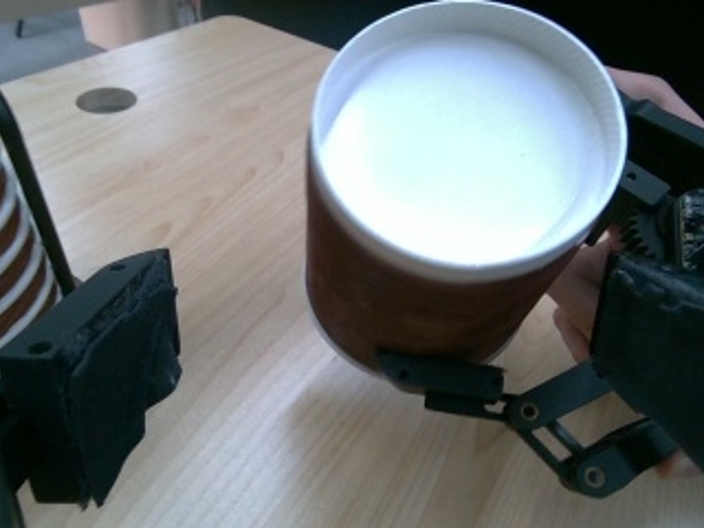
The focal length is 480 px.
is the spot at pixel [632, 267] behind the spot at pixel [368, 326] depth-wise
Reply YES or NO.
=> NO
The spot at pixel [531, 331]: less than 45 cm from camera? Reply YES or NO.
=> YES
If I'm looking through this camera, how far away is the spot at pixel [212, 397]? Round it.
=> 22 cm
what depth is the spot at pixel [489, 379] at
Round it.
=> 14 cm
